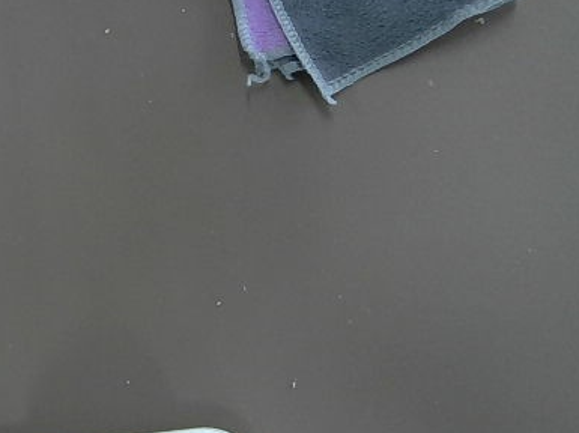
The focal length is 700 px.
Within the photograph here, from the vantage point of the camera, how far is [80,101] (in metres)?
0.356

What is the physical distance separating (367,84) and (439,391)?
0.149 metres

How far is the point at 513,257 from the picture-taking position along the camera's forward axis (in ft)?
1.085

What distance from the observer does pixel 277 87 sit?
343 mm

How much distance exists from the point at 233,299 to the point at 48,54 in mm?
162

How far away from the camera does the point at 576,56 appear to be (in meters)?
0.324

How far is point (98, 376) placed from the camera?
0.359m

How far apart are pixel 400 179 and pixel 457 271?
0.050m

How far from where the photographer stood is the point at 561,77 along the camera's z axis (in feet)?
1.067

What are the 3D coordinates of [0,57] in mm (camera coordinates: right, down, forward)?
(-156, -85, 362)

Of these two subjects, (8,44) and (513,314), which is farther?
(8,44)

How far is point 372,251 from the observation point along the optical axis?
13.35 inches

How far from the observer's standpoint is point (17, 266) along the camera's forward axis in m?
0.364

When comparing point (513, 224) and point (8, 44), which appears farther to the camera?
point (8, 44)

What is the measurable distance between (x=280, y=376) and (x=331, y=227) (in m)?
0.077

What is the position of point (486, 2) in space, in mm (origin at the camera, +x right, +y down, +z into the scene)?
(89, -97, 312)

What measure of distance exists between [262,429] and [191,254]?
0.091 metres

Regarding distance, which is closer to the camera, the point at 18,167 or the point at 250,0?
the point at 250,0

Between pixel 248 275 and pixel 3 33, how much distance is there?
0.608 feet

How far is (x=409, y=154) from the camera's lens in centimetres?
33.5

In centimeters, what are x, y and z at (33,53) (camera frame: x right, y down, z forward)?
(-13.6, -8.7, 35.9)
